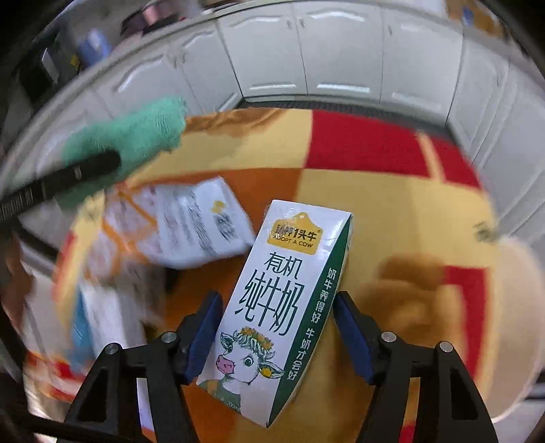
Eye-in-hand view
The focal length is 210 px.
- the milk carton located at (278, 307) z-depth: 3.6 in
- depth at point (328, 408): 3.8 in
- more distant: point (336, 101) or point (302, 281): point (336, 101)
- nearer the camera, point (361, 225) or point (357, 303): point (357, 303)
